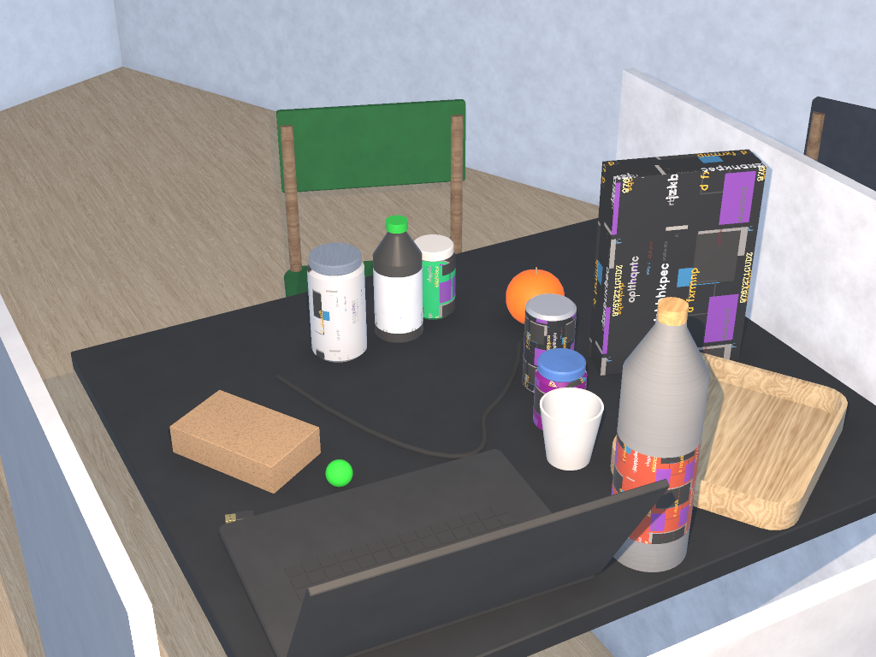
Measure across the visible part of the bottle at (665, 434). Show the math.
True span ~ 8.6 cm
Endpoints: (616, 429), (701, 439)
Span in pixels = sqrt((701 - 616)**2 + (439 - 429)**2) = 86 px
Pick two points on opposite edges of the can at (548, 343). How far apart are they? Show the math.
True span ~ 6.4 cm
Endpoints: (523, 342), (573, 344)
Span in pixels = sqrt((573 - 523)**2 + (344 - 342)**2) = 50 px
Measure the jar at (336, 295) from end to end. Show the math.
True span ~ 16.3 cm
Endpoints: (334, 243), (340, 362)
Span in pixels = sqrt((340 - 334)**2 + (362 - 243)**2) = 119 px
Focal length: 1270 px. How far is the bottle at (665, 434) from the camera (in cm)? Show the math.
Distance from the camera = focal length * true span / span in pixels = 1270 * 8.6 / 86 = 127.0 cm
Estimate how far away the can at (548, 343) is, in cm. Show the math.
Distance from the camera = focal length * true span / span in pixels = 1270 * 6.4 / 50 = 162.6 cm
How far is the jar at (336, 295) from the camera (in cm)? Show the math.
Distance from the camera = focal length * true span / span in pixels = 1270 * 16.3 / 119 = 174.0 cm
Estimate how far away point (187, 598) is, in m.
2.680
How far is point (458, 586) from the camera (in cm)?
120.2
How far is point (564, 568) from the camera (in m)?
1.292
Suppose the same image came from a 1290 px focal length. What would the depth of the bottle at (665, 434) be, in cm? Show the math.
Distance from the camera = focal length * true span / span in pixels = 1290 * 8.6 / 86 = 129.0 cm
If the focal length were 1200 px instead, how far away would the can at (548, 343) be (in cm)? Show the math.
Distance from the camera = focal length * true span / span in pixels = 1200 * 6.4 / 50 = 153.6 cm
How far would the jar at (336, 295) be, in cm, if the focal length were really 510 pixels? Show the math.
Distance from the camera = focal length * true span / span in pixels = 510 * 16.3 / 119 = 69.9 cm
